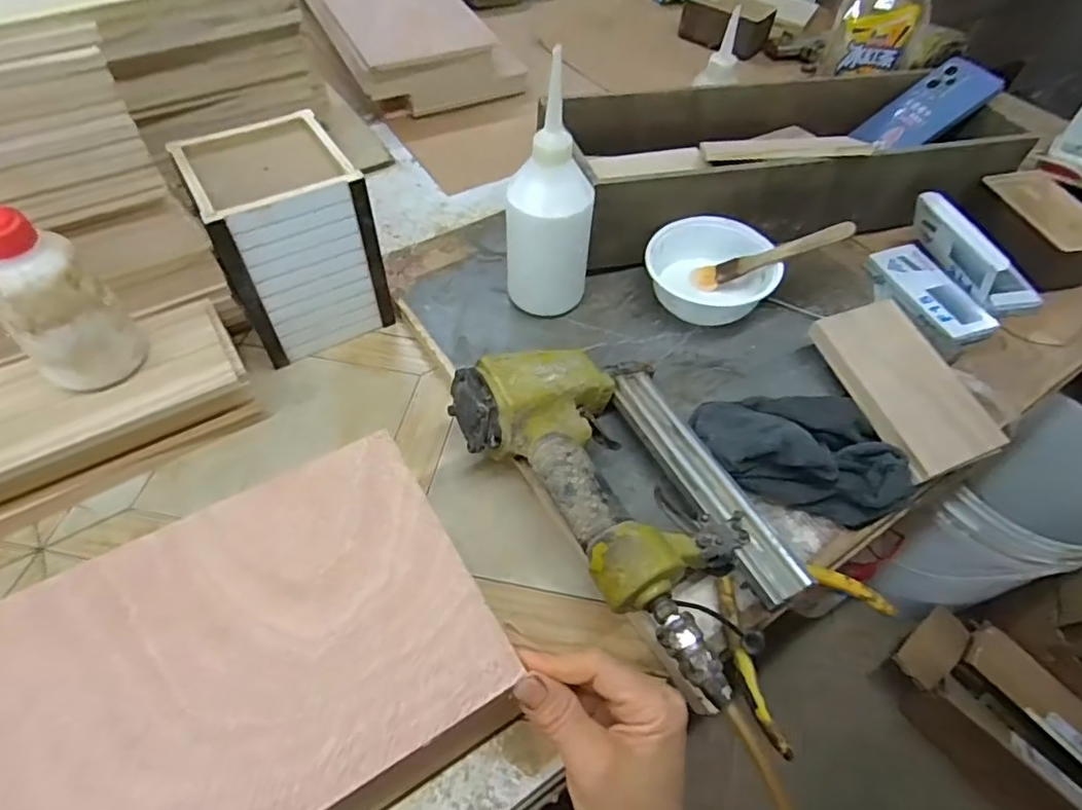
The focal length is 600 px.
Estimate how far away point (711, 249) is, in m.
0.526
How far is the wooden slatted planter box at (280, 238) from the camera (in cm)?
49.3
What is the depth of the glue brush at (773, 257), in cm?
53.5
